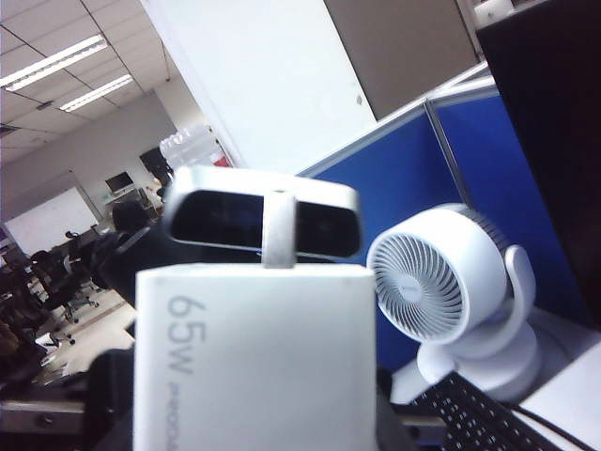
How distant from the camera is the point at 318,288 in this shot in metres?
0.079

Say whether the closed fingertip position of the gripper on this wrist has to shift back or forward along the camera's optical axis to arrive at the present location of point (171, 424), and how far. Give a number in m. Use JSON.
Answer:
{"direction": "back", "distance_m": 0.022}

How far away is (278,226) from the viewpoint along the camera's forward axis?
0.089 m

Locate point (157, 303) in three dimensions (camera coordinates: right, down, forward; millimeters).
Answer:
(-26, 14, 74)

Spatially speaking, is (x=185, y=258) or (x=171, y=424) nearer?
(x=171, y=424)

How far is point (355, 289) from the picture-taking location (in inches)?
3.14

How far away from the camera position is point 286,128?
245.0 centimetres

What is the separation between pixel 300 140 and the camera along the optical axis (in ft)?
8.135

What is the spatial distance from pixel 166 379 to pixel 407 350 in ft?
2.046

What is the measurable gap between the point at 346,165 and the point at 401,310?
0.197 metres

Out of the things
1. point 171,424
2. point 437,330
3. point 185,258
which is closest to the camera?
point 171,424

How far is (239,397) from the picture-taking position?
7.7cm

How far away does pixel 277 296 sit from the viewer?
0.078 m

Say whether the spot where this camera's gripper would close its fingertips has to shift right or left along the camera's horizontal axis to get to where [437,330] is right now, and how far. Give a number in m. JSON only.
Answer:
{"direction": "right", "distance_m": 0.149}

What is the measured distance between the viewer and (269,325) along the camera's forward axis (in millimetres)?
78

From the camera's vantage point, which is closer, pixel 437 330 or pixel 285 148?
pixel 437 330

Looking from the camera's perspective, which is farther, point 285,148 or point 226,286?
point 285,148

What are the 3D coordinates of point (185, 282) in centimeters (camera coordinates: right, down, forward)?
(-2.1, 1.0, 7.5)

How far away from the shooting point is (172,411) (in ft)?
0.243

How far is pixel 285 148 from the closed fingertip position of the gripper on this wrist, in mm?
2426

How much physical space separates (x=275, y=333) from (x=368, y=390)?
2.1 centimetres

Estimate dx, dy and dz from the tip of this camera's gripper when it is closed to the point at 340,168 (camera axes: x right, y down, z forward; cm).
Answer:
(5.4, -11.0, 46.1)

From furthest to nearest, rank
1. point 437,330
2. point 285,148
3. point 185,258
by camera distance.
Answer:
point 285,148, point 437,330, point 185,258

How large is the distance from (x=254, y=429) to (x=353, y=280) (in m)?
0.032

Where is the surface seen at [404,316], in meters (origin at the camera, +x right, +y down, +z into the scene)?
(0.112, 0.105, 0.487)
